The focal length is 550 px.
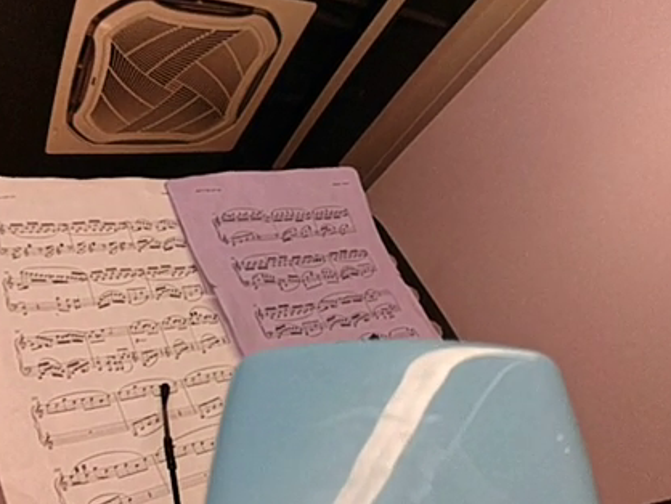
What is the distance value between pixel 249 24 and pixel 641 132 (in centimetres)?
178.4

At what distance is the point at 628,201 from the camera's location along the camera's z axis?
0.661m

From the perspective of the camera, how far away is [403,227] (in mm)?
1017

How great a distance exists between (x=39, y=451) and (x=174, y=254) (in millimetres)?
191

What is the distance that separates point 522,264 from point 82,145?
2089 millimetres

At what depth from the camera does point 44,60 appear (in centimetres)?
179.6

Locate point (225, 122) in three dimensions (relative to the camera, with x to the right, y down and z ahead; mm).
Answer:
(-530, -618, 2545)

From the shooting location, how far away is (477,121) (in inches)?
33.91

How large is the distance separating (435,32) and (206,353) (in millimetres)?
2546

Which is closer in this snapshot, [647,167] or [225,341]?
[225,341]

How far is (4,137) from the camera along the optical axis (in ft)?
6.578

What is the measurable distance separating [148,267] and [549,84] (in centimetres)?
63.2

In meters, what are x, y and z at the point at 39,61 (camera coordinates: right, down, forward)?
(-1.127, -0.720, 1.790)

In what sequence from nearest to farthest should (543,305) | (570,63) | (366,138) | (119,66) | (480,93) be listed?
1. (570,63)
2. (543,305)
3. (480,93)
4. (119,66)
5. (366,138)

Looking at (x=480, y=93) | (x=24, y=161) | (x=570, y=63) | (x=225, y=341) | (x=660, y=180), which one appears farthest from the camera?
(x=24, y=161)

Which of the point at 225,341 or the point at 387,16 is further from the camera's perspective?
the point at 387,16

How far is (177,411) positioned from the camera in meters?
0.328

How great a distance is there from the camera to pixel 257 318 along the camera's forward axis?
0.411 m

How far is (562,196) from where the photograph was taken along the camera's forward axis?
0.747 m

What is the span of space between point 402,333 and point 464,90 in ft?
1.789

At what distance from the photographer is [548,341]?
78.0 centimetres

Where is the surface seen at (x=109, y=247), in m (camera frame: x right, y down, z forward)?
(-0.167, -0.004, 0.382)

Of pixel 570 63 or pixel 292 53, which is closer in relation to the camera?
pixel 570 63
